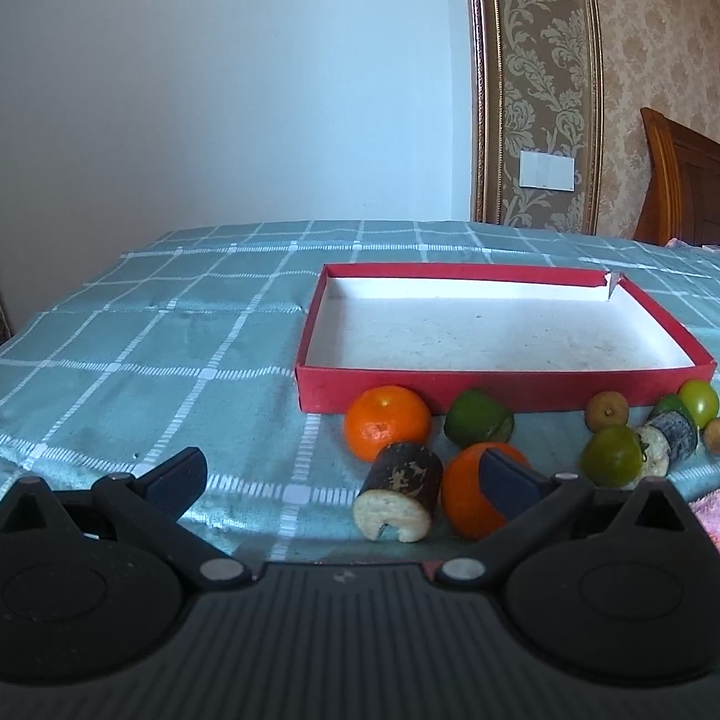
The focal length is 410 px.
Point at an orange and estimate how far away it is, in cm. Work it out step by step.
Location: (389, 414)
Endpoints: (344, 435), (425, 405)
Apparent size = sqrt((425 - 344)^2 + (435 - 405)^2) = 86 px
Actual size: about 4.4 cm
Depth = focal length * actual size / apparent size = 410 * 4.4 / 86 = 21.0 cm
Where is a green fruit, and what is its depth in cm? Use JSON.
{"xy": [611, 461], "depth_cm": 16.9}
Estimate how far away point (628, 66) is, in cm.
75.8
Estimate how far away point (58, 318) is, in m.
0.389
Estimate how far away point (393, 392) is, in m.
0.210
